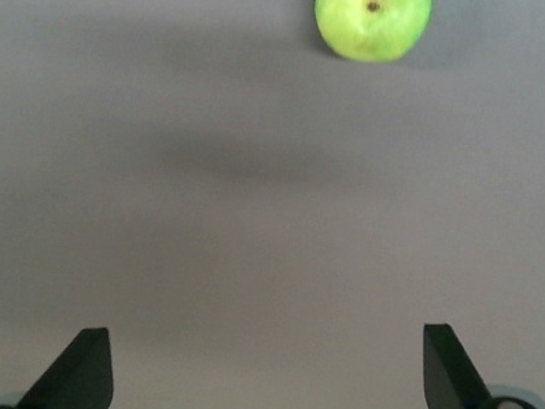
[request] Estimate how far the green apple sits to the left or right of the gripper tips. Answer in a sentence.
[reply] My estimate is 0.057 meters right.
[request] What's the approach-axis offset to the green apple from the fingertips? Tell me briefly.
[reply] Around 0.181 meters to go.
